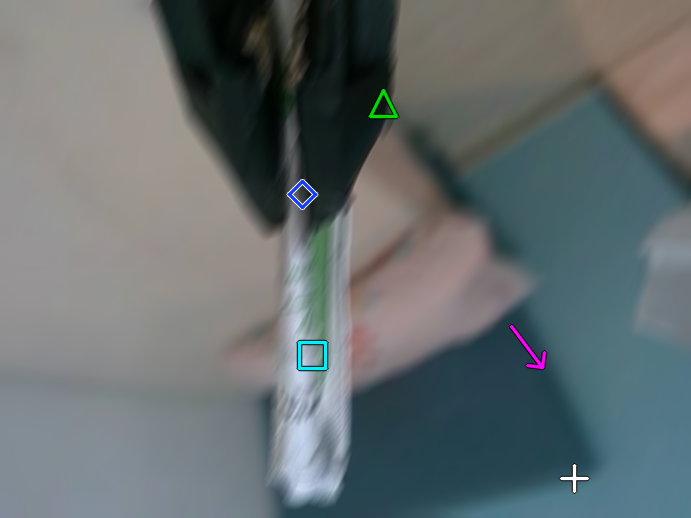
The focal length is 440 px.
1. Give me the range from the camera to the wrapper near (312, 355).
Approximately 5 inches.
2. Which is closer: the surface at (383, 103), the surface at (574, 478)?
The surface at (383, 103).
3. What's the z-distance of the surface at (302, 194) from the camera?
Approximately 4 inches.
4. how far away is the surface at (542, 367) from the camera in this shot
Approximately 36 inches.
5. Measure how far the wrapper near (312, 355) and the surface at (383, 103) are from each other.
Approximately 3 inches.
